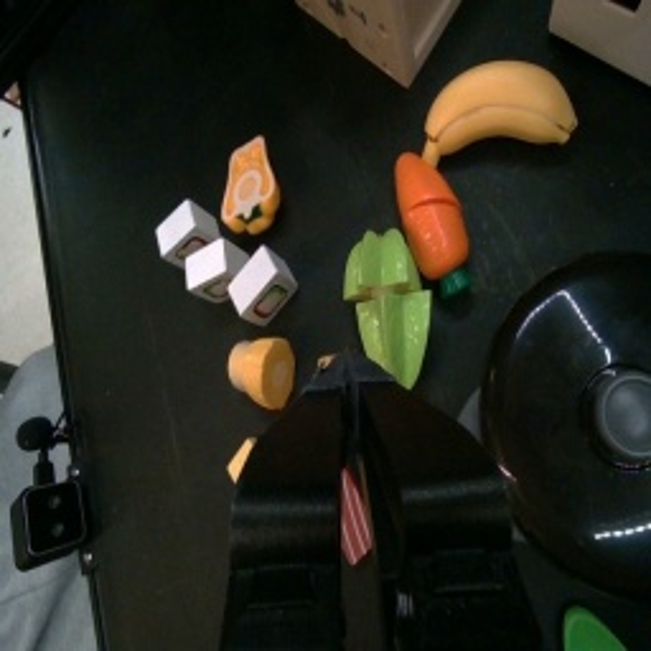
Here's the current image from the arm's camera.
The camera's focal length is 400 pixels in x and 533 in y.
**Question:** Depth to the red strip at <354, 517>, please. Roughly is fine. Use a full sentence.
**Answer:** The range from the camera to the red strip at <354, 517> is 26 cm.

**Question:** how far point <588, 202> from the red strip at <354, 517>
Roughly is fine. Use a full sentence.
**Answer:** The distance separating point <588, 202> and the red strip at <354, 517> is roughly 21 cm.

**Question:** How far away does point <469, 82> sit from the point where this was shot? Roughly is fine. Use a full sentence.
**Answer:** The z-distance from the camera to point <469, 82> is 25 cm.

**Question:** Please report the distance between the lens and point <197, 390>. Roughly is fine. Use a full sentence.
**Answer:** The distance from the camera to point <197, 390> is 34 cm.

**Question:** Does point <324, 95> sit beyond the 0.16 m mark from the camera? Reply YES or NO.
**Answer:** YES.

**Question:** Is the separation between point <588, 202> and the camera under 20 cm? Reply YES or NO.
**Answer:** NO.

